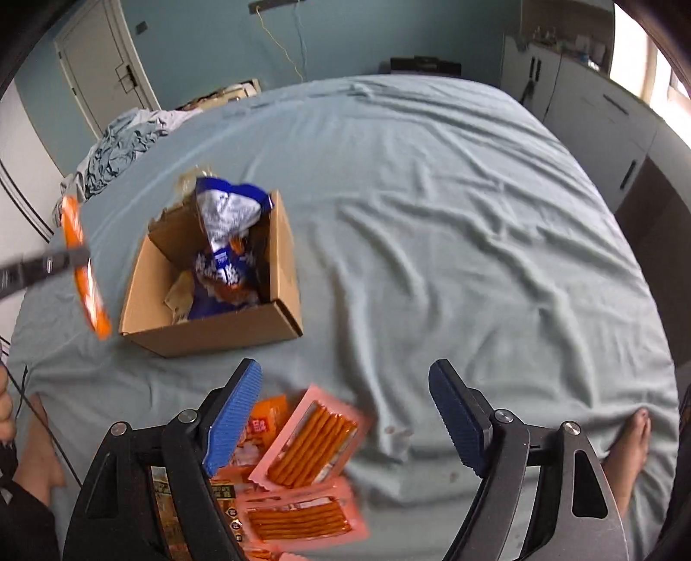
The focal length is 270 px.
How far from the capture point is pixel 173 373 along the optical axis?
0.651ft

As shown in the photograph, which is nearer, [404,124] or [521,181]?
[521,181]

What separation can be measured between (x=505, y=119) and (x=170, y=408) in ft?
1.97

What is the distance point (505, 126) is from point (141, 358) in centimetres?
58.2

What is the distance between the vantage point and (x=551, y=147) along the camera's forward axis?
0.26m

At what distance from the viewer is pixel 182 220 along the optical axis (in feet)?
0.69

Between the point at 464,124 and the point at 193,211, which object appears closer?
the point at 193,211

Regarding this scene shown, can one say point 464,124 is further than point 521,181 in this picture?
Yes

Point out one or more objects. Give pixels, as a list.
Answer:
- wrinkled light blue sheet [454, 225]
- cardboard box [207, 332]

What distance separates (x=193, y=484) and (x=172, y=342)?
0.18 m

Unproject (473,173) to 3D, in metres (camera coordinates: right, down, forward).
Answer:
(0.140, -0.132, 0.253)

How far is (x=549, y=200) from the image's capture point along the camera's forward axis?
0.682 ft

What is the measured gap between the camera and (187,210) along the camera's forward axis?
202 millimetres

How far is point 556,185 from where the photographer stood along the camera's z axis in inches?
8.56

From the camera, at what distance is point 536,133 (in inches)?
11.45

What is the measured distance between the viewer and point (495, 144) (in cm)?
28.3

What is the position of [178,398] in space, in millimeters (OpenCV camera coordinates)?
(-147, 91, 185)

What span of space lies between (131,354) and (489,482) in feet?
1.04
